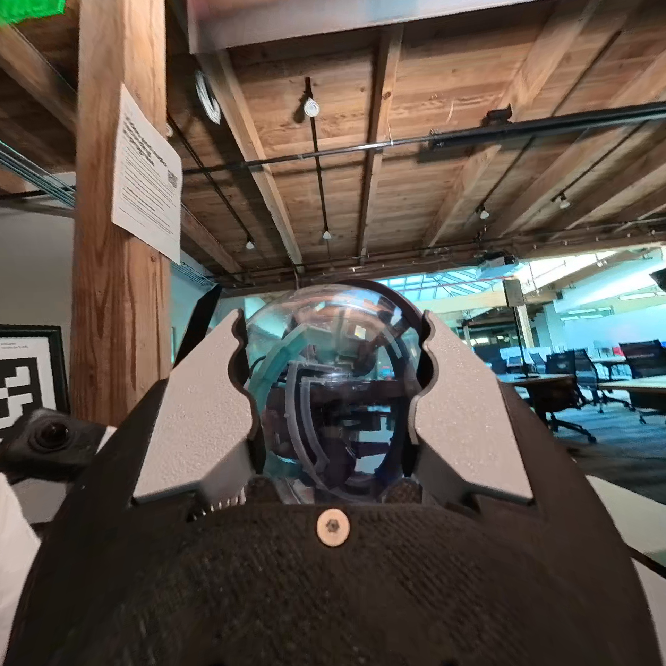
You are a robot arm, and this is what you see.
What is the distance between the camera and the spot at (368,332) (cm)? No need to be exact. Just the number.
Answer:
14
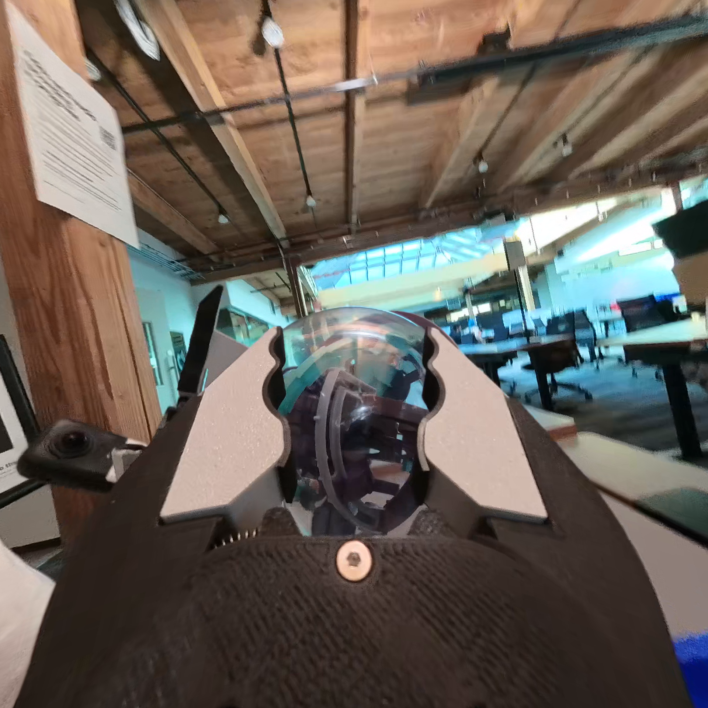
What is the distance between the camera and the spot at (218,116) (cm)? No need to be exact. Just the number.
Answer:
248
